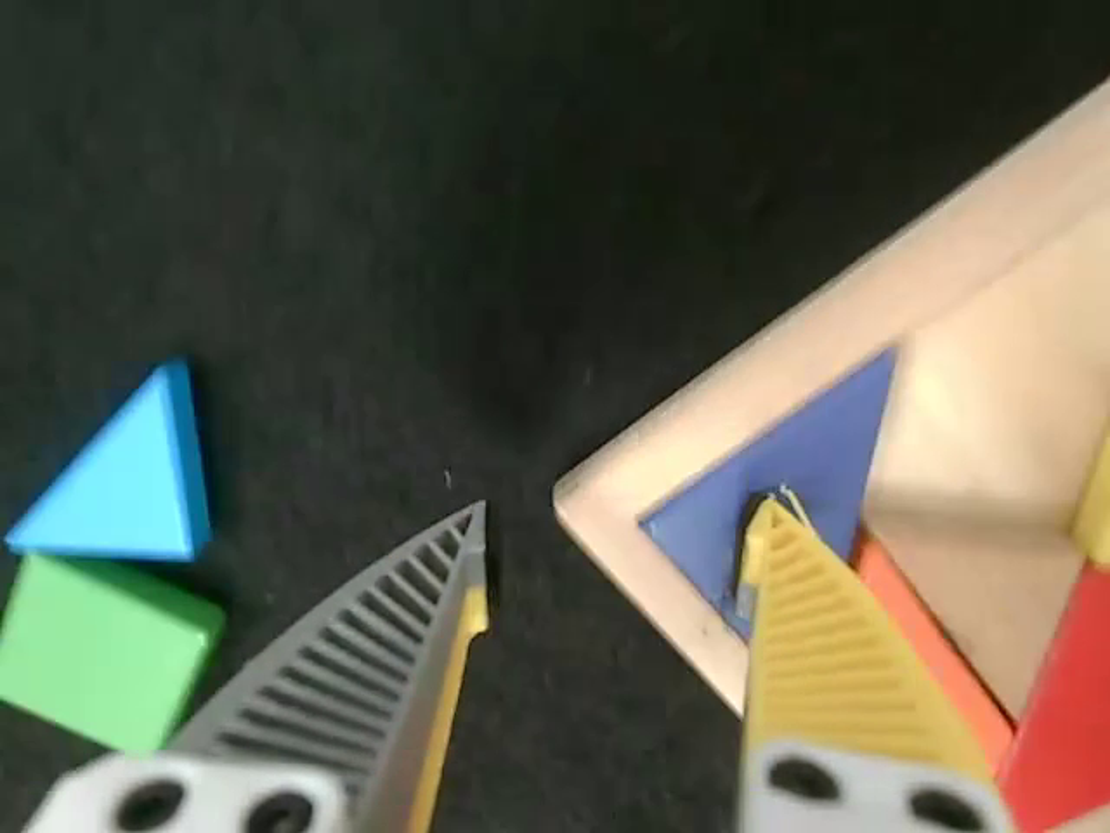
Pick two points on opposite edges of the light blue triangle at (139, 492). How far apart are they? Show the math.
Physical span ≈ 2.5 cm
Endpoints: (87, 445), (201, 548)
Apparent span = √((201 - 87)² + (548 - 445)²) = 154 px
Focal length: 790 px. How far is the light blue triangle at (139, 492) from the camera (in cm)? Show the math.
Distance = focal length · physical span / apparent span = 790 · 2.5 / 154 = 12.8 cm
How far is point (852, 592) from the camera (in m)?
0.10
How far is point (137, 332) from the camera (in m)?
0.13
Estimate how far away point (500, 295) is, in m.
0.12
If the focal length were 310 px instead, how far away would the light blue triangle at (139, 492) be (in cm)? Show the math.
Distance = focal length · physical span / apparent span = 310 · 2.5 / 154 = 5.0 cm
